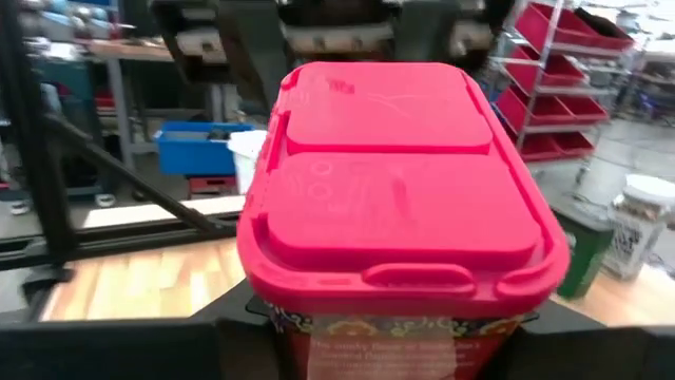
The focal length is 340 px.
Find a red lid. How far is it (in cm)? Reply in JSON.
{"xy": [399, 225], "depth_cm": 5.0}
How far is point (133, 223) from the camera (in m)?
0.648
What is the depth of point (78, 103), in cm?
198.2
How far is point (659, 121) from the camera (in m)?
3.532
